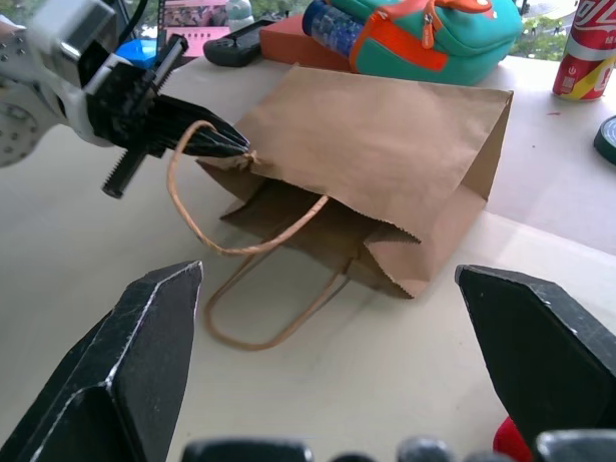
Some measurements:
the depth at point (404,286)? I need it in centimetres. -> Approximately 28.2 cm
Say which is nearer to the lens: point (210,319) or point (373,410). -> Point (373,410)
Is point (586,321) nearer than 10 cm to the camera or not? Yes or no? -> Yes
Which is closest to the camera between point (377,346) and point (324,284)? -> Point (377,346)
What distance is point (408,139) from the camera at? I need it in centimetres. -> Approximately 29.2 cm
Point (373,410) and point (210,319): distance? I need it in centimetres. -> Approximately 13.0 cm
